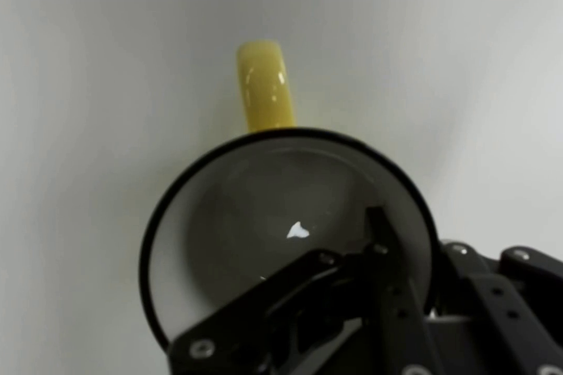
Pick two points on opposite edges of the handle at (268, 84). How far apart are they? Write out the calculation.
Real span ≈ 2.2 cm
Edge pixels: (240, 89), (287, 81)
Apparent span = √((287 − 240)² + (89 − 81)²) = 48 px
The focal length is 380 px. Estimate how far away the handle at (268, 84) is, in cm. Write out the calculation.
Distance = focal length × real span ÷ apparent span = 380 × 2.2 ÷ 48 = 17.4 cm
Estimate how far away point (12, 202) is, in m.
0.186
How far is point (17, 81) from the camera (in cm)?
17.5
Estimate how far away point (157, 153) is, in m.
0.189
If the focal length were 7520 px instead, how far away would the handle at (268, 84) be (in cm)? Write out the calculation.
Distance = focal length × real span ÷ apparent span = 7520 × 2.2 ÷ 48 = 344.7 cm
